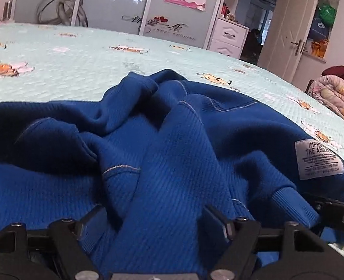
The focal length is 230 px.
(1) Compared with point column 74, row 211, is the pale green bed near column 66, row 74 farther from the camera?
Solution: Yep
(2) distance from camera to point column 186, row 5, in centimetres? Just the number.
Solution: 201
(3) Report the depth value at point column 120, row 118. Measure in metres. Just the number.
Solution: 0.23
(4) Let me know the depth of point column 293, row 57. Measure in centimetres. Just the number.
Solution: 242
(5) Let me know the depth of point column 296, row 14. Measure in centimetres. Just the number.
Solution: 233
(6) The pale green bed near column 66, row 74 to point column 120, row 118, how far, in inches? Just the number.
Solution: 10
